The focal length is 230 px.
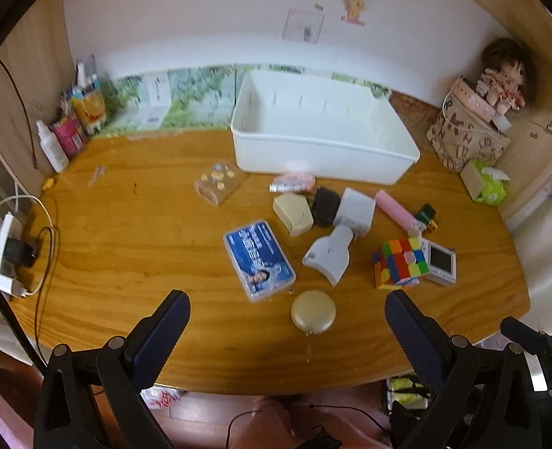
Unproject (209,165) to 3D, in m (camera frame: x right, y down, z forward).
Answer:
(-0.110, -0.099, 0.370)

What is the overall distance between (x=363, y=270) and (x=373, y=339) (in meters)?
0.095

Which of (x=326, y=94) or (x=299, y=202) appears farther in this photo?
(x=326, y=94)

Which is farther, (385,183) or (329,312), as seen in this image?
(385,183)

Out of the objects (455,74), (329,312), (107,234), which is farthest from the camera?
(455,74)

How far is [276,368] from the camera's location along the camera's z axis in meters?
0.224

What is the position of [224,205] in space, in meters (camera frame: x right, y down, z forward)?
(-0.074, -0.027, 0.329)

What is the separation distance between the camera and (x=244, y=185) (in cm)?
35.2

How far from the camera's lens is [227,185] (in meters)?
0.335

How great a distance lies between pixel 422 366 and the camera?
63 millimetres

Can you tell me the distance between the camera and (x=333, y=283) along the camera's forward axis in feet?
0.895

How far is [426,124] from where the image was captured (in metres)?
0.503

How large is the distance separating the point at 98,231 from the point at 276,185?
0.283 meters

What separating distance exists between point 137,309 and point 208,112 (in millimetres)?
409

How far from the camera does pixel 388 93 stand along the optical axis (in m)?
0.438

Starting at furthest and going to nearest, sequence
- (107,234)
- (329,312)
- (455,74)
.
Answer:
1. (455,74)
2. (107,234)
3. (329,312)

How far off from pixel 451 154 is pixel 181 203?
23.35 inches

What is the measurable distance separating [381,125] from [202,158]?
0.370 meters

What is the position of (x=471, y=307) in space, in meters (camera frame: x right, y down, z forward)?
(0.334, 0.144, 0.276)

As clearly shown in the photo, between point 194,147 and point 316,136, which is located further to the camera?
point 316,136

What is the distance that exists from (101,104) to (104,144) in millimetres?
102

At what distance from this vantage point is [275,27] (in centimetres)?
32.7

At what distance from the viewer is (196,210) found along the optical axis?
12.61 inches
